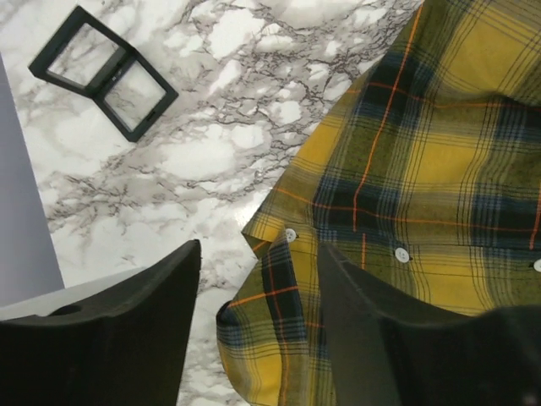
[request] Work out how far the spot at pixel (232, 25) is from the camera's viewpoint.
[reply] In this image, the depth of the spot at pixel (232, 25) is roughly 320 millimeters.
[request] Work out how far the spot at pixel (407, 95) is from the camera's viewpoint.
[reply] In this image, the depth of the spot at pixel (407, 95) is roughly 254 millimeters.
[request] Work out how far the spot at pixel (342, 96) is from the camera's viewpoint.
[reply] In this image, the depth of the spot at pixel (342, 96) is roughly 290 millimeters.
